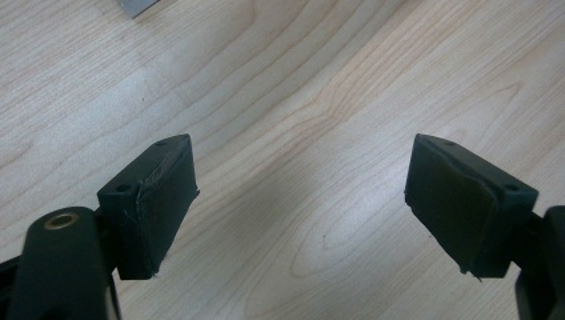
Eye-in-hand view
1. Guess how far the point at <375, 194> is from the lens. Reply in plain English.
From where the picture was taken, the point at <375, 194> is about 0.155 metres away.
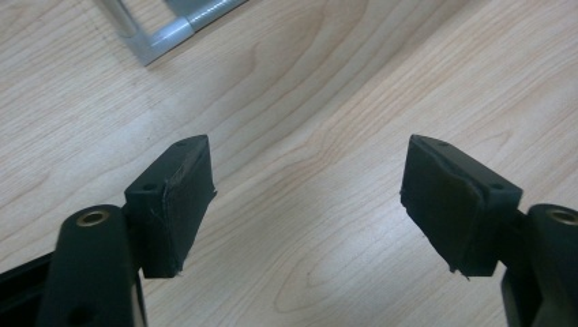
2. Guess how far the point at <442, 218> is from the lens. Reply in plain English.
From where the picture was taken, the point at <442, 218> is about 0.087 metres away.
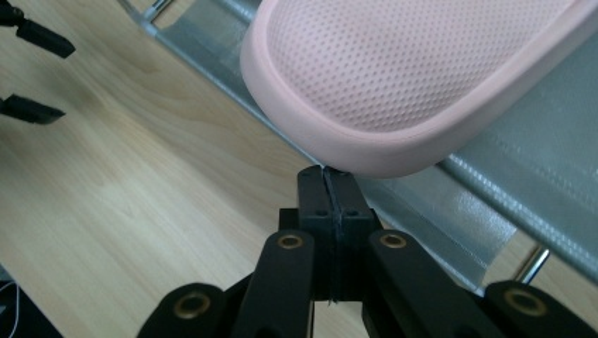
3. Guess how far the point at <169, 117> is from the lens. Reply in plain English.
From where the picture was taken, the point at <169, 117> is about 0.334 metres away.
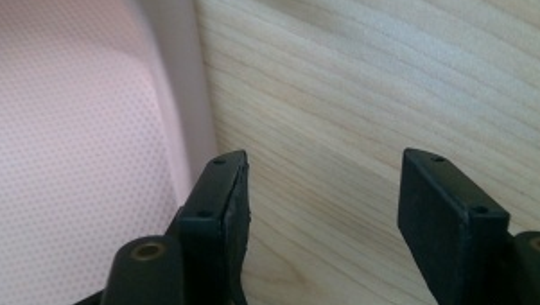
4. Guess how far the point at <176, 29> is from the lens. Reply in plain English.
From where the picture was taken, the point at <176, 29> is about 0.131 metres away.
